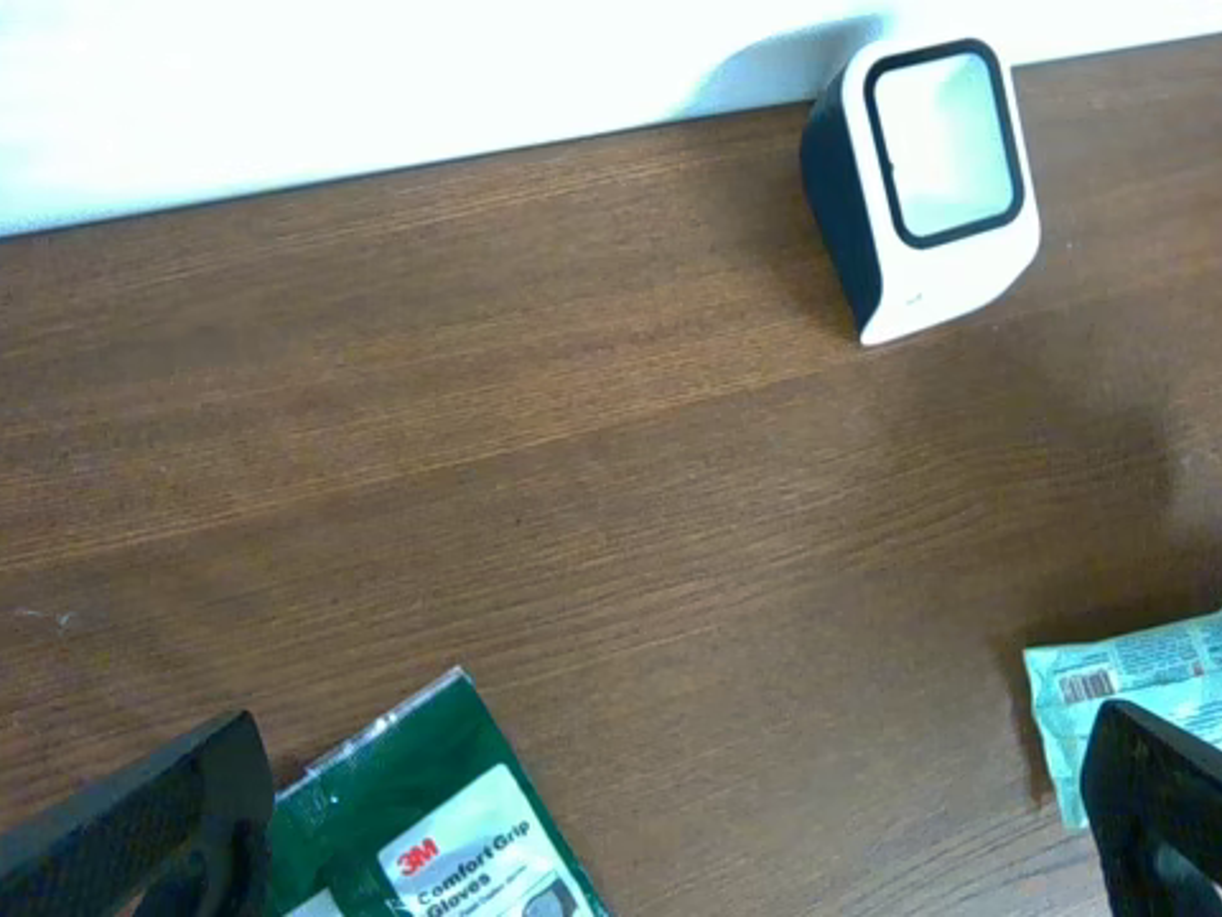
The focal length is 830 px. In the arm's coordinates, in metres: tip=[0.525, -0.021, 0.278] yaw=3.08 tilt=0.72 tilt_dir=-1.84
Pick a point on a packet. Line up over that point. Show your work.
Packet: at (411, 831)
Spot straight below the gripper: (561, 684)
Offset right in the picture ~ -0.058 m
Offset up in the picture ~ -0.059 m
Picture right, in the arm's axes = (cos(yaw), sin(yaw)) = (cos(3.08), sin(3.08)) = (-0.998, 0.062)
Picture up, in the arm's axes = (-sin(yaw), cos(yaw)) = (-0.062, -0.998)
Move = offset right * picture right + offset up * picture up = -0.058 * (-0.998, 0.062) + (-0.059) * (-0.062, -0.998) = (0.062, 0.055) m
Goal = tip + move = (0.525, -0.021) + (0.062, 0.055) = (0.587, 0.034) m
Length of the move = sqrt(0.062**2 + 0.055**2) = 0.083 m
Lined up before the move (within 0.02 m)? 0.083 >= 0.02, so no
